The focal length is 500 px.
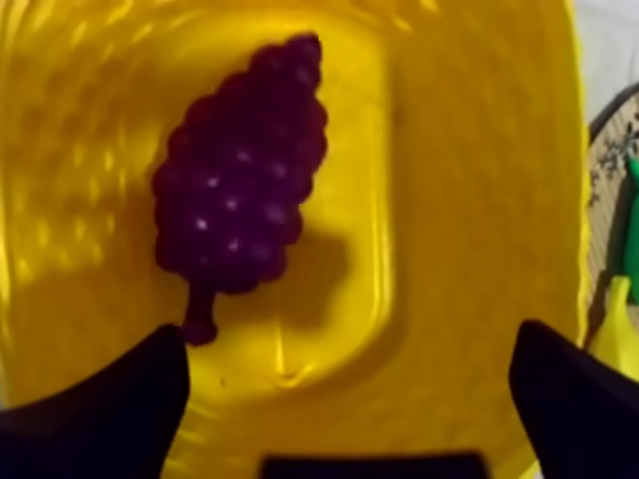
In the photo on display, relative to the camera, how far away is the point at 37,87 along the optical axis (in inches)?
5.77

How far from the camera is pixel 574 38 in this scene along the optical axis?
13.4cm

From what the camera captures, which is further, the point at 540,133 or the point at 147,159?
the point at 147,159

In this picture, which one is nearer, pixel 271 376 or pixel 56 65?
pixel 56 65

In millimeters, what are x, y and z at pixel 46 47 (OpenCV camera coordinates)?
(-97, -68, 146)

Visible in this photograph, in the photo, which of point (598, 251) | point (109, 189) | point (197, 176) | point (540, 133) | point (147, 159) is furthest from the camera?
point (598, 251)

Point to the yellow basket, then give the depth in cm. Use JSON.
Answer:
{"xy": [472, 191], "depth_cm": 20.1}

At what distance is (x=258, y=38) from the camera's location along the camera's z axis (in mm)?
230

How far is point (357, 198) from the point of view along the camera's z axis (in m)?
0.25

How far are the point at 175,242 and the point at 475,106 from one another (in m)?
0.13

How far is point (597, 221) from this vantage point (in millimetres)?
249

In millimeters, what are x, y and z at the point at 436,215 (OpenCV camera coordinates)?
(55, -11, 228)

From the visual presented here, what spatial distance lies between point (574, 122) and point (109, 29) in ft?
0.60

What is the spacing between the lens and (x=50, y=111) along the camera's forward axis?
15.8 cm

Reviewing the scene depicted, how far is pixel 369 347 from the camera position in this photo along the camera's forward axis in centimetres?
25.3

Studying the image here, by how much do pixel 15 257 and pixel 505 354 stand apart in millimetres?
179

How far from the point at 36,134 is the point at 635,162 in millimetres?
300

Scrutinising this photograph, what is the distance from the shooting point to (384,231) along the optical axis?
0.25m
